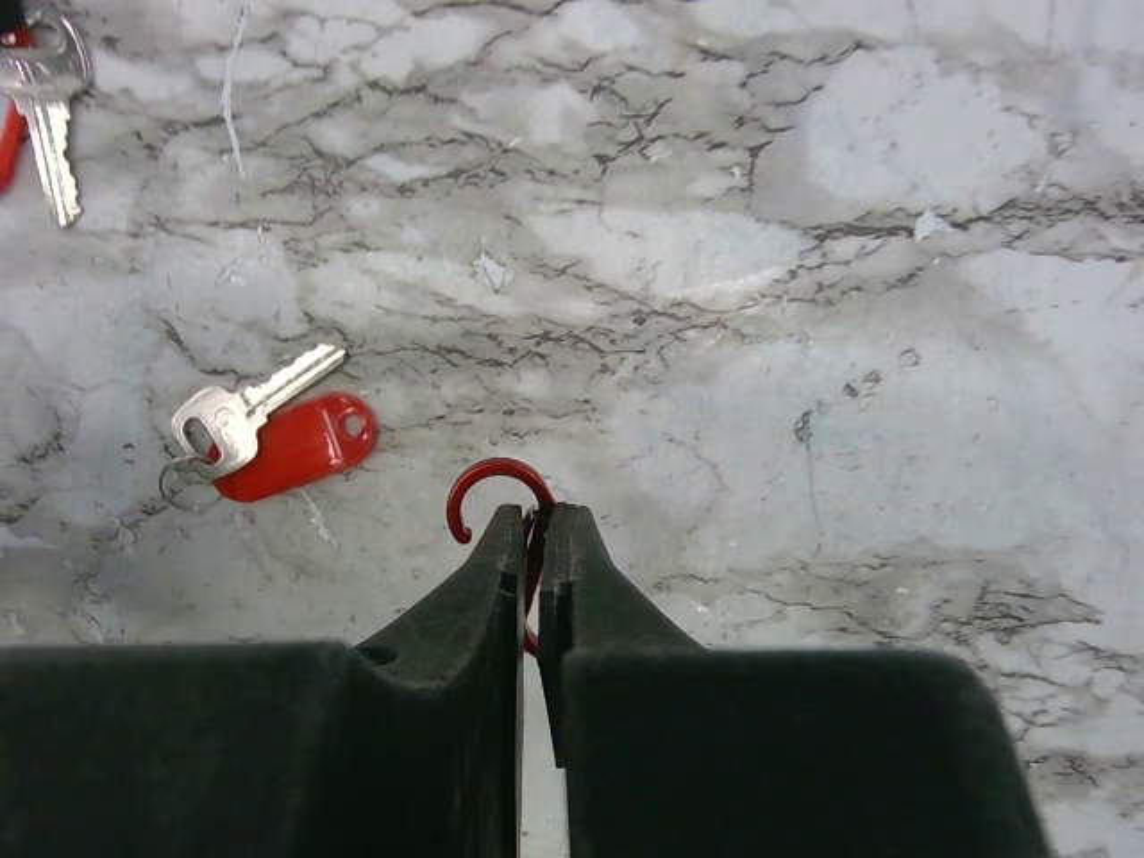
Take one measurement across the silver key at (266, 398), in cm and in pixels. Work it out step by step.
Real size ≈ 5.4 cm
Opposite edges: (185, 452), (342, 348)
Size in the image = sqrt((342 - 185)^2 + (452 - 348)^2) = 188 px
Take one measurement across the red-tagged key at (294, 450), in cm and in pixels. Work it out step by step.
Real size ≈ 2.2 cm
Opposite edges: (279, 409), (306, 483)
Size in the image = sqrt((306 - 279)^2 + (483 - 409)^2) = 79 px
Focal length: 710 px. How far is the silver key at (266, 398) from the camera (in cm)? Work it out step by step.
Depth = focal length * real size / size in the image = 710 * 5.4 / 188 = 20.4 cm
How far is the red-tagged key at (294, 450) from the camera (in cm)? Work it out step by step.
Depth = focal length * real size / size in the image = 710 * 2.2 / 79 = 19.8 cm
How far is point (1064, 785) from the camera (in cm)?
21.8
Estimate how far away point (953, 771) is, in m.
0.03
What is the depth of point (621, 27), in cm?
18.7
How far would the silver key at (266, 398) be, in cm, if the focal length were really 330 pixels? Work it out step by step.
Depth = focal length * real size / size in the image = 330 * 5.4 / 188 = 9.5 cm
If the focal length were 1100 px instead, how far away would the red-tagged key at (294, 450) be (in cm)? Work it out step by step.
Depth = focal length * real size / size in the image = 1100 * 2.2 / 79 = 30.6 cm
